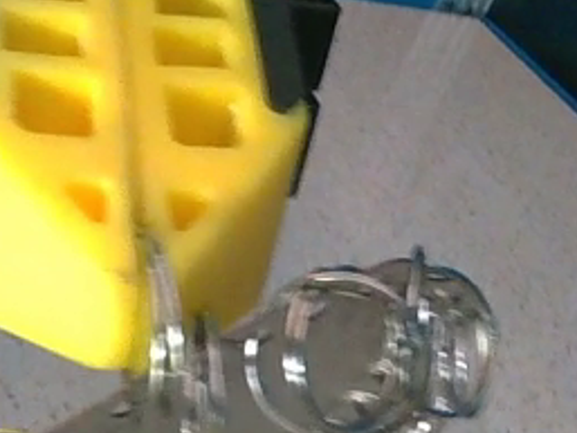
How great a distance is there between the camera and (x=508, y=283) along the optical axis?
52.5 cm

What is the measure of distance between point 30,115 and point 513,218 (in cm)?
51.0

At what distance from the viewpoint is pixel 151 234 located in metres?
0.103

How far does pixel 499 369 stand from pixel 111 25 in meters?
0.379

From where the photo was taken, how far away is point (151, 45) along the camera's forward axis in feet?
0.392

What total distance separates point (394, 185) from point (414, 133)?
0.267ft

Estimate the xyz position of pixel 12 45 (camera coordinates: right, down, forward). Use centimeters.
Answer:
(-3.8, -2.3, 11.6)

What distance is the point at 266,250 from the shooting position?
120mm

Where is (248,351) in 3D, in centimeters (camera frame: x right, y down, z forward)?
(-0.5, 1.7, 10.9)

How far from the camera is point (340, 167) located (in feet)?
1.849

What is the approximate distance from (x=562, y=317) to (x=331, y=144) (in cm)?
17.5

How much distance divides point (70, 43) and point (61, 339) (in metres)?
0.041

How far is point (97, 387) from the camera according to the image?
354mm

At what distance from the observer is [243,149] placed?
0.374ft

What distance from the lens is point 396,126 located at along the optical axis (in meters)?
0.634

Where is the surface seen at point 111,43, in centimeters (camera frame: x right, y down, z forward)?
(-2.4, -2.3, 11.6)

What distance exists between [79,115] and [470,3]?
877 millimetres

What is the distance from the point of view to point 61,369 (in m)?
0.353
